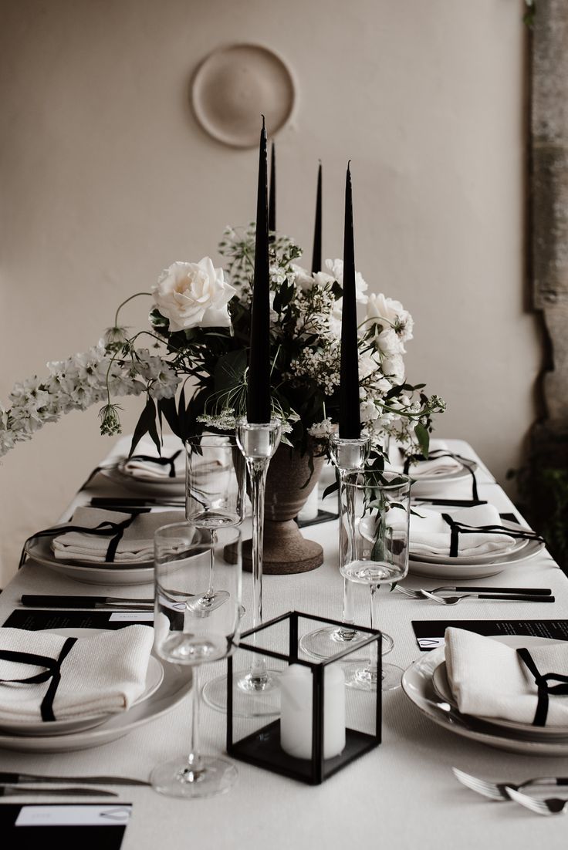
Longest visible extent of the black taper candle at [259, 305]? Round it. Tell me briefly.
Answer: Looks like 29 cm.
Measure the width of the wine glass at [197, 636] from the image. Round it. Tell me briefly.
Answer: Approximately 7 cm.
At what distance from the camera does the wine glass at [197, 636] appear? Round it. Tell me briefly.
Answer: Somewhere near 108 cm.
